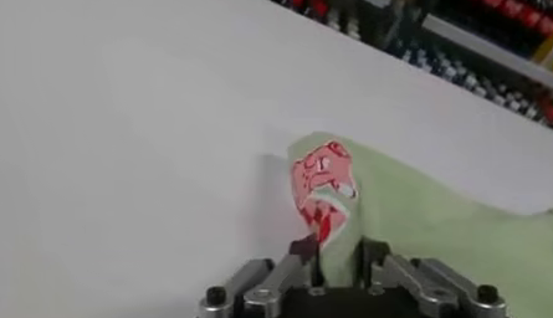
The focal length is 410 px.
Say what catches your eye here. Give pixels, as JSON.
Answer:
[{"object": "green fabric", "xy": [512, 278]}]

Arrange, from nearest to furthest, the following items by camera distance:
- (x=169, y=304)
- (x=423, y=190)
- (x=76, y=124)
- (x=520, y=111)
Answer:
(x=169, y=304) → (x=76, y=124) → (x=423, y=190) → (x=520, y=111)

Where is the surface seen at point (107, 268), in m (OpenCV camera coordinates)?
(-0.081, 0.053, 0.208)

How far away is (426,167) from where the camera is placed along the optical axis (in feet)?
1.218

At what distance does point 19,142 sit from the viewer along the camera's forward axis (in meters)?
0.239

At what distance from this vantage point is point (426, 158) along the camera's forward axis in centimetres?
38.2

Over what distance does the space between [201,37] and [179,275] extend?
0.784 ft

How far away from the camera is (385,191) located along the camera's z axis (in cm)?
32.6

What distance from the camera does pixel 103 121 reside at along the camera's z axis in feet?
0.888

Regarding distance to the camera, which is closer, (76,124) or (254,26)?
(76,124)

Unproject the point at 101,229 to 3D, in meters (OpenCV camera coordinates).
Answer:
(-0.090, 0.036, 0.220)

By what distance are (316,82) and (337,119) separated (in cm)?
5.5

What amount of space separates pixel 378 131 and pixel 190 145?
186 mm

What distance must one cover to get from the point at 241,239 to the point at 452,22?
1.177 m

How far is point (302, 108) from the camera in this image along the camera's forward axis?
14.27 inches

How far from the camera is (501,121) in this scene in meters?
0.519

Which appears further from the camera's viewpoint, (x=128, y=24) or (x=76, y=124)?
(x=128, y=24)

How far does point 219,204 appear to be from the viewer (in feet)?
0.847
